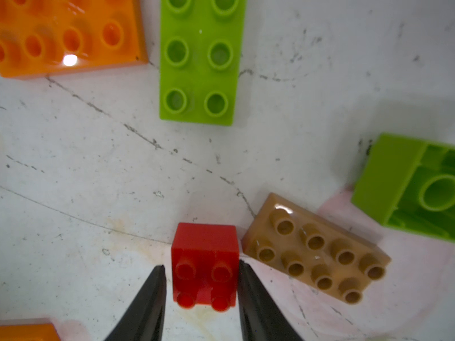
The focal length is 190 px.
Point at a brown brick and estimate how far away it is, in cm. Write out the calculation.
Location: (316, 250)
Edges: (300, 282), (331, 222)
Size in pixels = √((331 − 300)² + (282 − 222)²) = 68 px
Physical size ≈ 3.3 cm
Depth = focal length × physical size / size in pixels = 190 × 3.3 / 68 = 9.2 cm
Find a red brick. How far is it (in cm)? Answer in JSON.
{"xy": [205, 259], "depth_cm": 8.9}
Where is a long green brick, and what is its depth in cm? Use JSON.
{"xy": [200, 58], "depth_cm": 7.3}
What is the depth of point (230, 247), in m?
0.09
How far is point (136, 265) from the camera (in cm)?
11.7
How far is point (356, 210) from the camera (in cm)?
9.8
